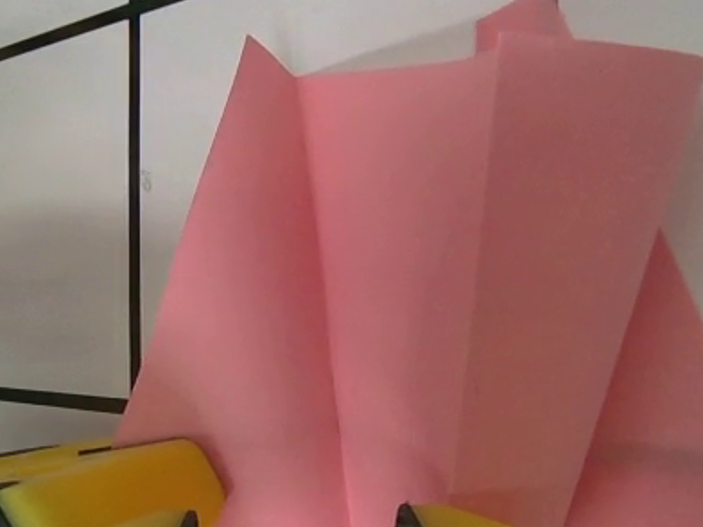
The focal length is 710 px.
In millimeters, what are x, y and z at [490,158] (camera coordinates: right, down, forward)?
(22, -17, 117)

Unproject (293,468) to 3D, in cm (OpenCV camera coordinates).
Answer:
(-1.1, 3.9, 13.4)

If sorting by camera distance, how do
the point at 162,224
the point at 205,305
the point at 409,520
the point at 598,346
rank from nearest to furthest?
the point at 409,520 < the point at 598,346 < the point at 205,305 < the point at 162,224

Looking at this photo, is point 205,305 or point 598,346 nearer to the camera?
point 598,346

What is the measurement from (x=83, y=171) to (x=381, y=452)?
110 mm

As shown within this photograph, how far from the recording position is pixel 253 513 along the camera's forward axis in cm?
13.2

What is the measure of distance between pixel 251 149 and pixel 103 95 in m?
0.065

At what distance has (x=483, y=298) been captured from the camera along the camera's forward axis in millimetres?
118

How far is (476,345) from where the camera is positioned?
11.9cm

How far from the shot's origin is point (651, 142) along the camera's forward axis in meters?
0.111

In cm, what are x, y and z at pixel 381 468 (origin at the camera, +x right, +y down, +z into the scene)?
(0.5, 3.8, 13.0)

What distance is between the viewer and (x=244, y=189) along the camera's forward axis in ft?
0.449

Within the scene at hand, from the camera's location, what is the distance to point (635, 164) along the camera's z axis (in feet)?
0.365

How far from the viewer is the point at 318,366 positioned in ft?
0.452

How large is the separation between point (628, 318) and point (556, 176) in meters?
0.024

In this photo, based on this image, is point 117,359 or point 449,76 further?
point 117,359

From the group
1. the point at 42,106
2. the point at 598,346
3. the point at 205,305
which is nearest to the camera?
the point at 598,346

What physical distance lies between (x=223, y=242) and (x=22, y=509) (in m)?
0.059

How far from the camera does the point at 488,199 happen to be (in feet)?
0.384

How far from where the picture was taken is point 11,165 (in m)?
0.197

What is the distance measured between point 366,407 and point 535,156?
0.054m

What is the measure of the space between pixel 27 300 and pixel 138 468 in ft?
0.312

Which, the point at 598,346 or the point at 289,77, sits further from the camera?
the point at 289,77
